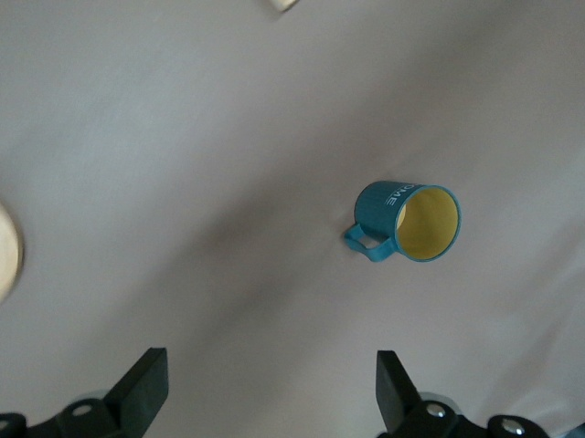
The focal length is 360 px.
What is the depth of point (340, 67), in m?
0.400
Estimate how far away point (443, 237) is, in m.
0.388
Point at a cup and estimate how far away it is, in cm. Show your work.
Location: (430, 214)
Edge pixels: (354, 218), (459, 228)
Size in the image = sqrt((459 - 354)^2 + (228 - 218)^2) = 105 px
True size: about 11.6 cm
Distance from the camera = focal length * true size / size in the image = 360 * 11.6 / 105 = 39.8 cm
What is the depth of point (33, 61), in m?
0.312
